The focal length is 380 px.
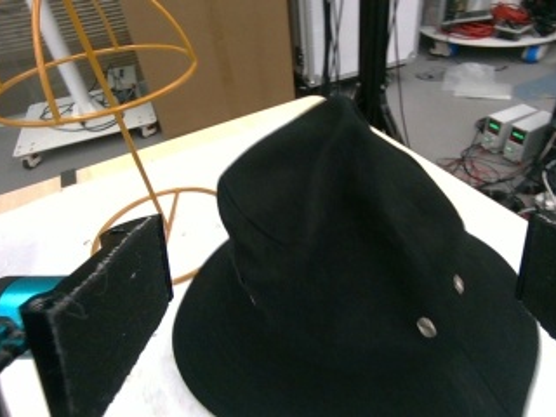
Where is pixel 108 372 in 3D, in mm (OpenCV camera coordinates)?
(-30, 30, 70)

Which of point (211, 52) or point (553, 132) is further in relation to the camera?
point (211, 52)

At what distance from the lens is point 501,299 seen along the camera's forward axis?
25.9cm

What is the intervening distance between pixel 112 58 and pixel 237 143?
2.062m

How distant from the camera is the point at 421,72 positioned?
236.1cm

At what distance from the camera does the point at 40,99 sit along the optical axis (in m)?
2.348

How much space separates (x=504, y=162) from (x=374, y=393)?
5.269ft

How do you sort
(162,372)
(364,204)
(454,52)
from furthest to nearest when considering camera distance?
1. (454,52)
2. (162,372)
3. (364,204)

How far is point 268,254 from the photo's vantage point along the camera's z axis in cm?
21.0

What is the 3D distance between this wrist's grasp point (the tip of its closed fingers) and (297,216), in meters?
0.097

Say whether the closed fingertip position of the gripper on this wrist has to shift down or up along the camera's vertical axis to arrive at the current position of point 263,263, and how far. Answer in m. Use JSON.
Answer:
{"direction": "down", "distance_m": 0.024}

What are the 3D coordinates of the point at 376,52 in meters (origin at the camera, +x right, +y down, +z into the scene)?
(0.350, -0.553, 1.316)

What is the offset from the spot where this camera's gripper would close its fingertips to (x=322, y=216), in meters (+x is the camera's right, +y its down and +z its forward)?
(0.008, -0.002, 0.089)

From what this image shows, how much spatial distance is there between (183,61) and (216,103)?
258 millimetres

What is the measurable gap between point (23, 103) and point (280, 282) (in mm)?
2695

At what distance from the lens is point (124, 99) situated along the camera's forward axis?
211.7 cm

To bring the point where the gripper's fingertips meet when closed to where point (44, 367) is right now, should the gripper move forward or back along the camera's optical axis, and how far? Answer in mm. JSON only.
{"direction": "back", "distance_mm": 53}

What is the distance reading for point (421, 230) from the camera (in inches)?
7.74

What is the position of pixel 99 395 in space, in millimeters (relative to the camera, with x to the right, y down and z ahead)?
(-31, 33, 68)

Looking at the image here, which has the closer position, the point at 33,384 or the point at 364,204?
the point at 364,204

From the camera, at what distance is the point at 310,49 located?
1.933 m

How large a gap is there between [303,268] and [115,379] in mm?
134

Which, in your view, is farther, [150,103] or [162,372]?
[150,103]

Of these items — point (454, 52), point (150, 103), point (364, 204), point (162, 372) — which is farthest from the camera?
point (454, 52)

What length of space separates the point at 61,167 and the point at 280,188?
1.927 meters

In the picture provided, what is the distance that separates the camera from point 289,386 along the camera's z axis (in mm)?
235

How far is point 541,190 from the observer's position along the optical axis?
1.317m
